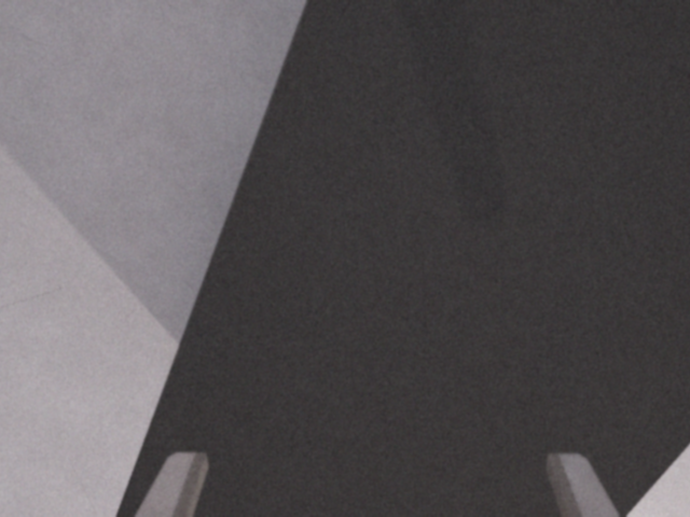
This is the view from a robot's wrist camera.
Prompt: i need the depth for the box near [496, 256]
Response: I'd estimate 5.0 in.

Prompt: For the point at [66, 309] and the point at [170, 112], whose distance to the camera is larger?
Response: It would be the point at [66, 309].

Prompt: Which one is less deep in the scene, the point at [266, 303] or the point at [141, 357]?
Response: The point at [266, 303].

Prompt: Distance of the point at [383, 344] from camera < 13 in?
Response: yes

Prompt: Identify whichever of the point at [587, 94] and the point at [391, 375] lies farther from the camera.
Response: The point at [391, 375] is farther.

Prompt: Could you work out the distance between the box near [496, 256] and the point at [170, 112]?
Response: Close to 4.9 in.

